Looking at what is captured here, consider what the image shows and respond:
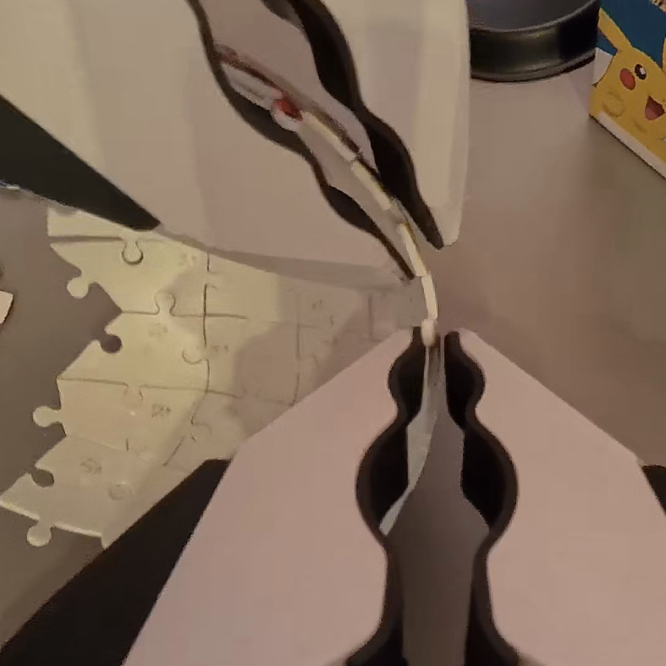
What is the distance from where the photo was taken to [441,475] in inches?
7.55

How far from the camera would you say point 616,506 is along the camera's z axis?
0.266ft

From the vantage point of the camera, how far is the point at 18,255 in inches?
10.66

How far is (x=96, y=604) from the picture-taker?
3.01 inches

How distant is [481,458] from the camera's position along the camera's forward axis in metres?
0.10

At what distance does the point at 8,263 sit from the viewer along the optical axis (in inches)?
10.64
